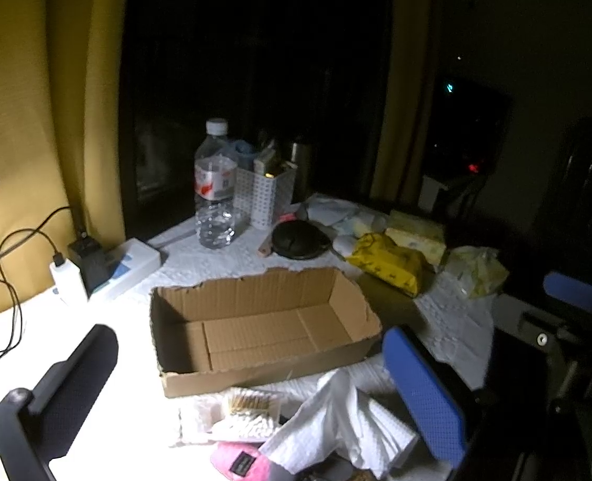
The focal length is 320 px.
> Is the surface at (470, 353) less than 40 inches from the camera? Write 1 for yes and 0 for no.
1
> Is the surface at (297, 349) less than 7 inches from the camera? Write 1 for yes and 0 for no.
0
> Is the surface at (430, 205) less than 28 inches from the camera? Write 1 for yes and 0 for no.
0
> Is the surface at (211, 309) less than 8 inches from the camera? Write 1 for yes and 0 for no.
0
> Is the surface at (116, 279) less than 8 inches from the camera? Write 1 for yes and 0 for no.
0
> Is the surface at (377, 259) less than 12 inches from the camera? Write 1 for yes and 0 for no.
0
